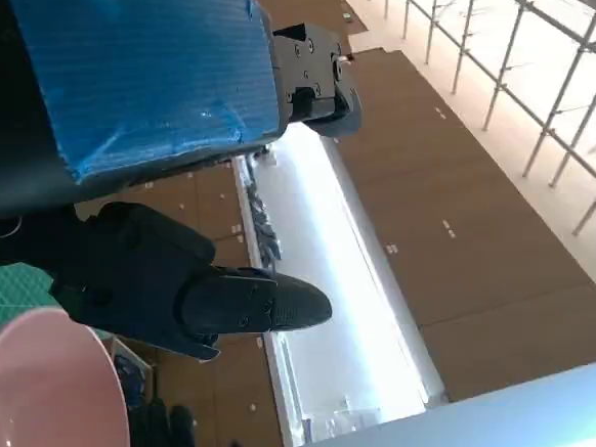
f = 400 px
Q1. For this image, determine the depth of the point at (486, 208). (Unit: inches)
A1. Roughly 81.2 in from the viewpoint.

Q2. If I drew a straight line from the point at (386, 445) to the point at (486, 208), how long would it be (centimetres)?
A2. ~148.8 cm

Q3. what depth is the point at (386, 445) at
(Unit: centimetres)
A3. Looks like 93.1 cm.

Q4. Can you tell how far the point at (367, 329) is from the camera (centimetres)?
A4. 214.2 cm, roughly.

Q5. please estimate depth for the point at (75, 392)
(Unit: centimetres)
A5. The point at (75, 392) sits about 31.0 cm away.

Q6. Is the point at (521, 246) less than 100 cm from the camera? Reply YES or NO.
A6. NO

